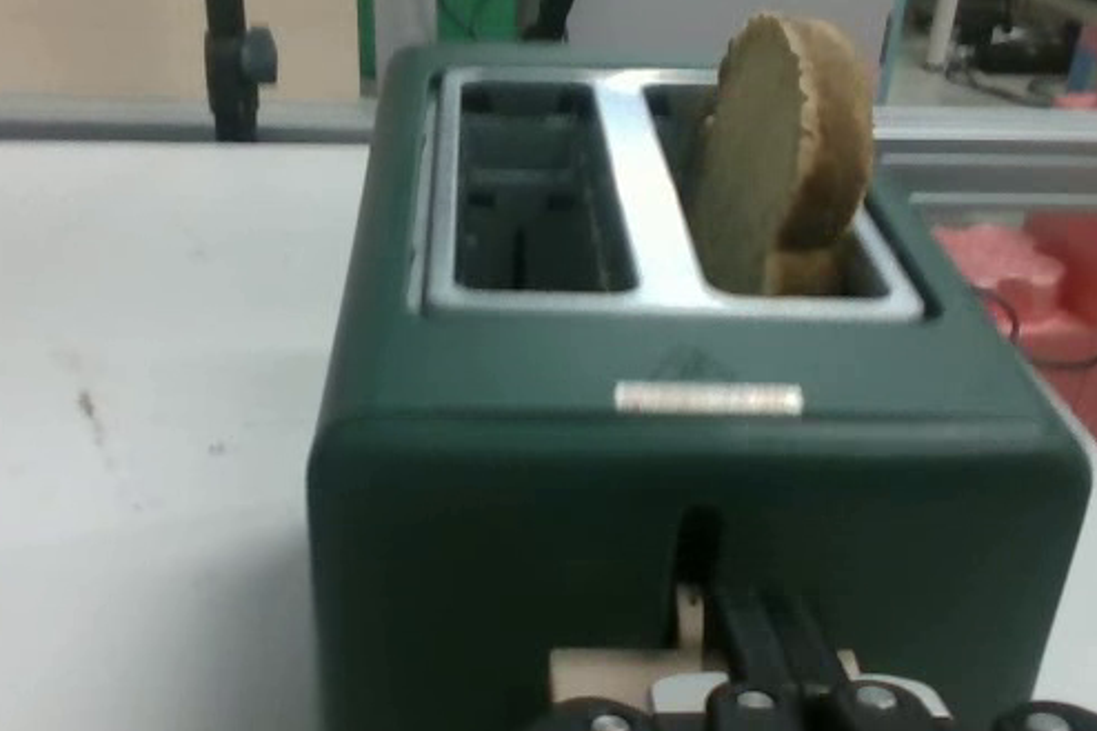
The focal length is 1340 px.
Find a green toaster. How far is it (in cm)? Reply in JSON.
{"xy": [551, 407], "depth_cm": 21.6}
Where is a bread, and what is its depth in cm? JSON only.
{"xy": [784, 145], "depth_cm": 27.9}
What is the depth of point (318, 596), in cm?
22.5
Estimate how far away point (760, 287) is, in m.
0.280
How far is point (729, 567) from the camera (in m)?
0.219
